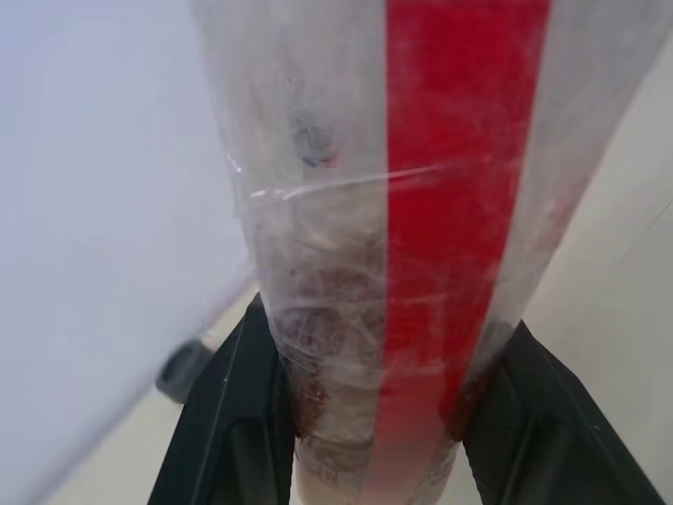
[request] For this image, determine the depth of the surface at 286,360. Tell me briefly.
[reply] 6.4cm.
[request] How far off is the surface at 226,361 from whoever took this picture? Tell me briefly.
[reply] Roughly 6.4cm.
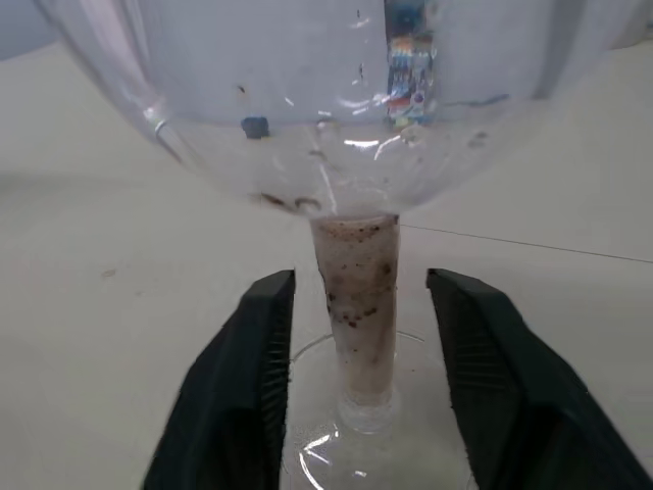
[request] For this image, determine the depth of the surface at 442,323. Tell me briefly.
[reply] 9.1cm.
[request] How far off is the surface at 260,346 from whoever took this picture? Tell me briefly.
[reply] Roughly 6.8cm.
